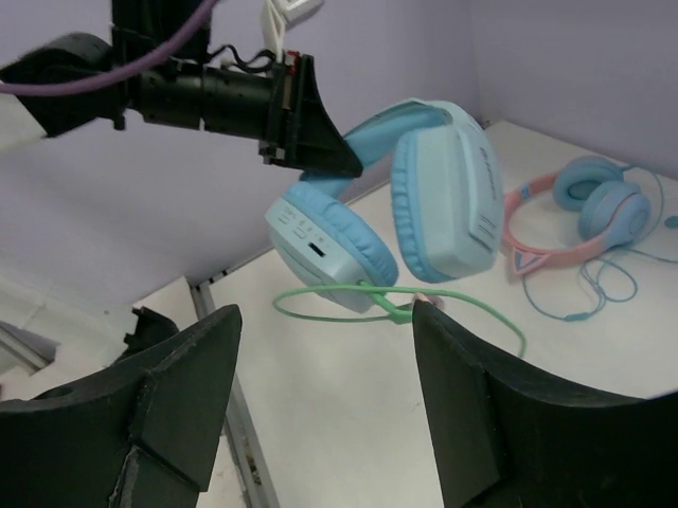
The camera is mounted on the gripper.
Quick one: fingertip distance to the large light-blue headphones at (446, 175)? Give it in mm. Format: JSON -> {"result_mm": 155}
